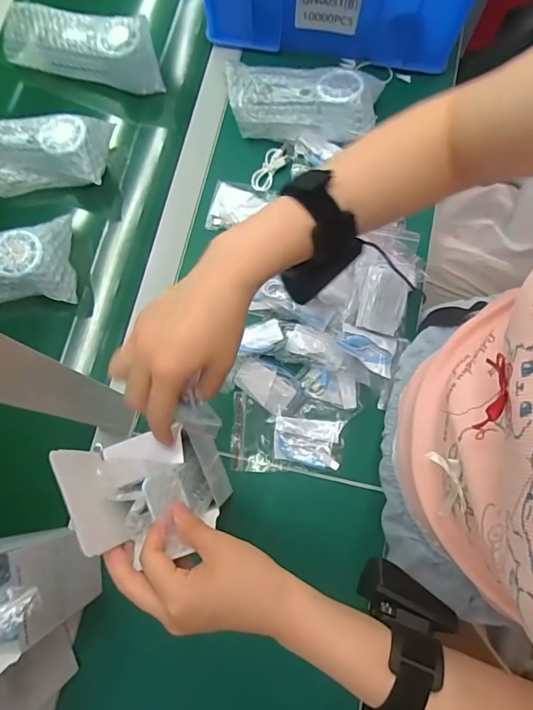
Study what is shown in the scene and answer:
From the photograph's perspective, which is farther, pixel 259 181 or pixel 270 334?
pixel 259 181

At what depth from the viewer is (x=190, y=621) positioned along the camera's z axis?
283 millimetres

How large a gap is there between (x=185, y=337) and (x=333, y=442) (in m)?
0.265

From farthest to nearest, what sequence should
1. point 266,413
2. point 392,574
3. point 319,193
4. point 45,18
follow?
point 45,18, point 266,413, point 392,574, point 319,193

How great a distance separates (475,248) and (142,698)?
3.707ft

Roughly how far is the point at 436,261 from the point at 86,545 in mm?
1061

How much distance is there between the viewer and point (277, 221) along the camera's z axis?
30.7 cm

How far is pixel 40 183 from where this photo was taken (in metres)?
0.588

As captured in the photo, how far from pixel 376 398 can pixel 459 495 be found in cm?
23.5

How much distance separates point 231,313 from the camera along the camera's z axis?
0.311m

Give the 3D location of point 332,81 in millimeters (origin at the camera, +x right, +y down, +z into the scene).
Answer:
(78, -322, 542)

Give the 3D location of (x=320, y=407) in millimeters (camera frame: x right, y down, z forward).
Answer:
(61, 59, 519)

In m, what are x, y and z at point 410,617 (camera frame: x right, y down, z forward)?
(0.102, 0.186, 0.325)

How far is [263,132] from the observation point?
0.589 metres

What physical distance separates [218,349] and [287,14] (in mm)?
510

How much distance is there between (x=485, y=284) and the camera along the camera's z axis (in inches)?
44.96

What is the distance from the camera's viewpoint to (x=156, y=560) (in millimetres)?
299

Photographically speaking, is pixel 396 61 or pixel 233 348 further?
pixel 396 61

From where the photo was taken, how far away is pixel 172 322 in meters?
0.302

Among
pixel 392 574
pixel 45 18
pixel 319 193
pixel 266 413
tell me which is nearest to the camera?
pixel 319 193

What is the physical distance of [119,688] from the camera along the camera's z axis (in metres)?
0.548

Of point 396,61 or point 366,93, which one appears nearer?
point 366,93

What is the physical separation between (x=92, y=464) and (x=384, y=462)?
0.256 meters
